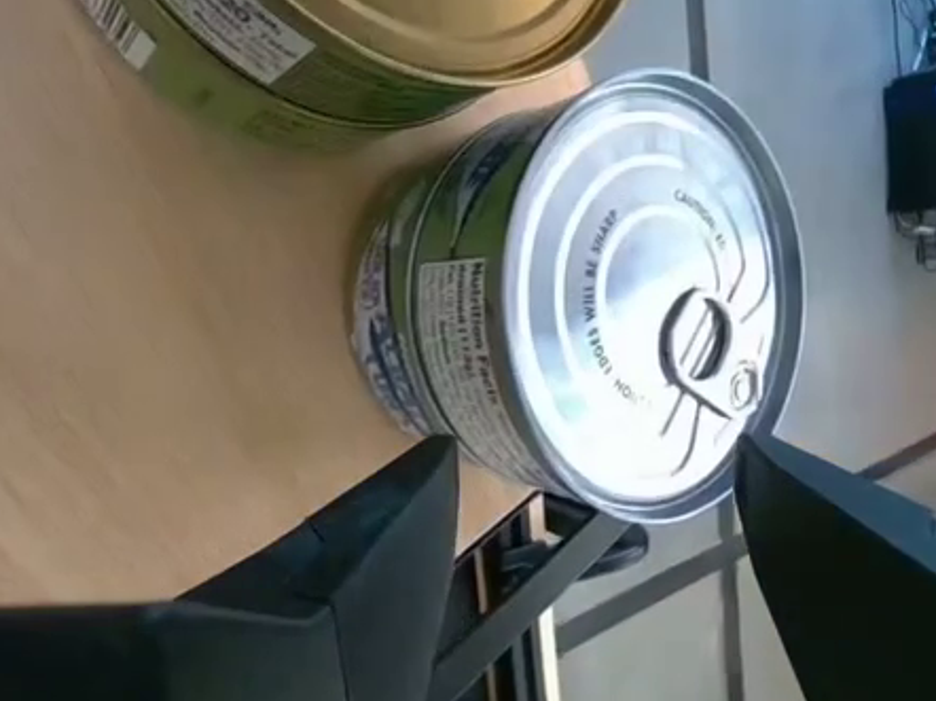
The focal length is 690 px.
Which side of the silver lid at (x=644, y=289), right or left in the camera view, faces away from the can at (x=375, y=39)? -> right
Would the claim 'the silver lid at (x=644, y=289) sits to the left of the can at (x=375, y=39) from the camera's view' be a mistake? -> yes
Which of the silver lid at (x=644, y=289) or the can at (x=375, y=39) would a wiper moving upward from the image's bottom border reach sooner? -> the silver lid
